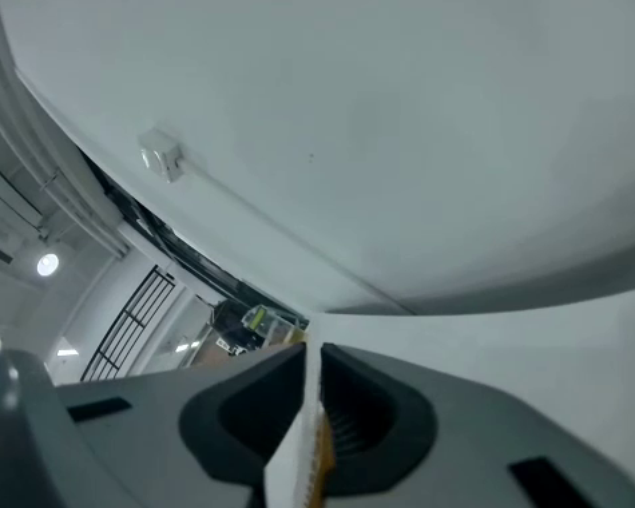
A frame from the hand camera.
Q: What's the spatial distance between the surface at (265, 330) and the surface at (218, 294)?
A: 393.6 cm
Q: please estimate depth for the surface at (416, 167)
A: 17.1 cm
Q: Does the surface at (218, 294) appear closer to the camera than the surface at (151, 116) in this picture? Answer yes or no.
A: no
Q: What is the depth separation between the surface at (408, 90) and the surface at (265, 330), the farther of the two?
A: 38.7 cm
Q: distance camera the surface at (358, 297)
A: 43.6 cm
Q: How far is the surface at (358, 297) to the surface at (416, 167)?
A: 31.9 cm
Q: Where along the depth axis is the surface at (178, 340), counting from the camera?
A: 555.0 cm
